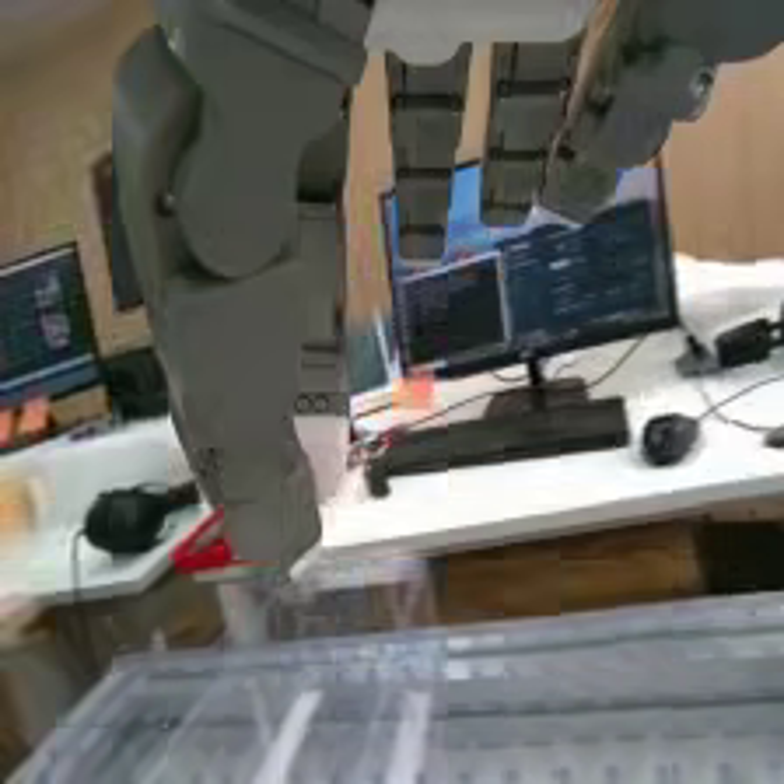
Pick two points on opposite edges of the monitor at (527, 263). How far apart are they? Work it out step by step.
Physical size ≈ 54.6 cm
Edge pixels: (389, 279), (670, 247)
Size in the image = sqrt((670 - 389)^2 + (279 - 247)^2) = 283 px
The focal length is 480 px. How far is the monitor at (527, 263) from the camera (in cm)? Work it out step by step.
Distance from the camera = focal length * physical size / size in the image = 480 * 54.6 / 283 = 92.6 cm
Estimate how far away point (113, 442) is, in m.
1.092
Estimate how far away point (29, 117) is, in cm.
302.4
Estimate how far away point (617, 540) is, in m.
1.805
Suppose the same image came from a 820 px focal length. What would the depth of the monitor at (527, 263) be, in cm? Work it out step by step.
Distance from the camera = focal length * physical size / size in the image = 820 * 54.6 / 283 = 158.2 cm
